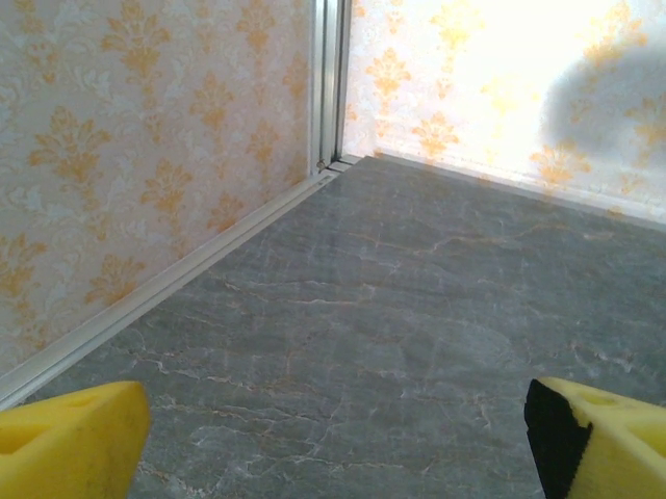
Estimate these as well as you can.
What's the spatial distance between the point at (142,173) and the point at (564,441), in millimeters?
351 mm
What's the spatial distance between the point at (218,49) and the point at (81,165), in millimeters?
164 mm
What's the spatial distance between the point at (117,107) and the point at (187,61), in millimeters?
78 mm
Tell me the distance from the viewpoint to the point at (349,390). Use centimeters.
24 cm
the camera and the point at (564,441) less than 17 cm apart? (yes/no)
yes
